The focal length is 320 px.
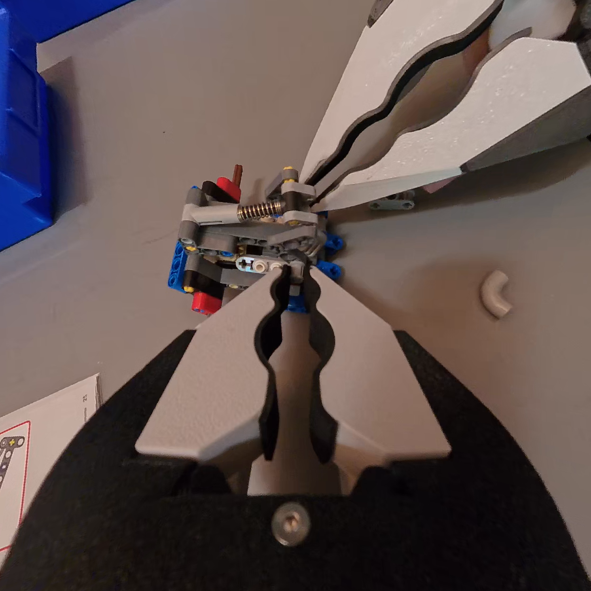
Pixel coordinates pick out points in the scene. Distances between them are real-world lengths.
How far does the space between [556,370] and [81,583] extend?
0.526ft

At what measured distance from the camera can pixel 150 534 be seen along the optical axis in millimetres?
47

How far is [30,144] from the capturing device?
0.222 m

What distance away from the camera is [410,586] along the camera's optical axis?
1.67 inches

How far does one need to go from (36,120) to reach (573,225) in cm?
34.6

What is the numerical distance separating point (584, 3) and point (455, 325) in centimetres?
11.1

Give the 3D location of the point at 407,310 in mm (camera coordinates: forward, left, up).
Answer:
(152, -53, -8)

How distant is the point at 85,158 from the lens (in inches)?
10.09

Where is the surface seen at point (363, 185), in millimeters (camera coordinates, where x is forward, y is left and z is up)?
(135, -29, 46)

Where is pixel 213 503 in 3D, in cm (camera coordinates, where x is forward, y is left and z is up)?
(5.1, 1.3, -3.4)

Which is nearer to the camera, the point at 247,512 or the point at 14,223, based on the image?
the point at 247,512

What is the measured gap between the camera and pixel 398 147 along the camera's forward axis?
0.409 feet

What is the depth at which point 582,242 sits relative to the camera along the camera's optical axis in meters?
0.144

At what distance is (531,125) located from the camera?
0.109m

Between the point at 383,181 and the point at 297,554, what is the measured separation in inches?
4.94

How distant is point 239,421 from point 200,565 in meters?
0.027

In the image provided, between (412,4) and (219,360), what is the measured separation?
131 millimetres

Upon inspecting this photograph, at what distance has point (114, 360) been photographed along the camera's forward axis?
18.0cm

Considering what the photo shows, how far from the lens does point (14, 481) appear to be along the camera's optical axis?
0.161m
